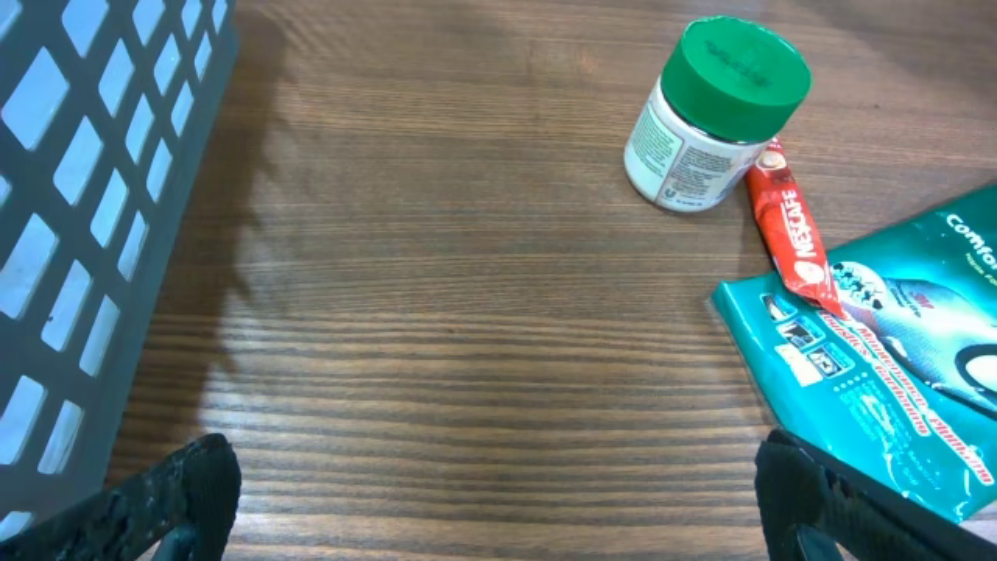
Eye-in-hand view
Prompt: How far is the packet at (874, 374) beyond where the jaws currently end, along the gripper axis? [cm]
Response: Approx. 12.4 centimetres

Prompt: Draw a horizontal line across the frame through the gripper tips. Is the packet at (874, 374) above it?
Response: Yes

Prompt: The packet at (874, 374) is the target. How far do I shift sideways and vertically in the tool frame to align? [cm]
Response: Right 17.8 centimetres / down 7.2 centimetres

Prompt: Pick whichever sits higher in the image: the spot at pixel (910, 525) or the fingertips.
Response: The fingertips

